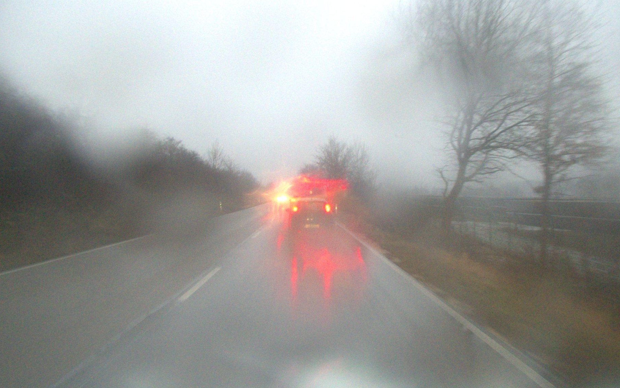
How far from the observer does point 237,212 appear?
45.4 m

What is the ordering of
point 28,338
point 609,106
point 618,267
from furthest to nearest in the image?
point 609,106
point 618,267
point 28,338

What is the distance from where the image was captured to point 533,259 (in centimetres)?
1585

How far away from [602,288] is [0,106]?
19921mm

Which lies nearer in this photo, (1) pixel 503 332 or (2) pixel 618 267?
(1) pixel 503 332

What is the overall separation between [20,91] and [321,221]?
40.6 ft

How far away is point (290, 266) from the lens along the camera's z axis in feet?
60.7

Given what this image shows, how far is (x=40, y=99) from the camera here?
72.3ft

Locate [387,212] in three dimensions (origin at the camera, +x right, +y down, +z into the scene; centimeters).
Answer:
(509, 117, 3611)

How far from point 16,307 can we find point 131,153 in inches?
1106

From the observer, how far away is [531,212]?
16.3 metres

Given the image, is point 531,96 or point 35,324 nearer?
point 35,324

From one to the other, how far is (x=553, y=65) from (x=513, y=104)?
107 inches

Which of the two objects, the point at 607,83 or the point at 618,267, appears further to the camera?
the point at 607,83

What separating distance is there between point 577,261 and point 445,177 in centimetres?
1510

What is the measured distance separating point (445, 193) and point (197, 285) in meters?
20.6

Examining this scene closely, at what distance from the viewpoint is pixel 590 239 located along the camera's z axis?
45.3 ft

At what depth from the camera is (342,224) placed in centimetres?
1860

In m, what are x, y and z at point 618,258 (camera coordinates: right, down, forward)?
(7.59, 1.52, 13.42)

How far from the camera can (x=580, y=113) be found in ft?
55.8

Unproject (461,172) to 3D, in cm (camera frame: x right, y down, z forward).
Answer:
(766, -107, 2773)

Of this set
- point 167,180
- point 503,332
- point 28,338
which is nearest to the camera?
point 28,338

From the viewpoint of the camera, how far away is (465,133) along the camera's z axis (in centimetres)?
2767
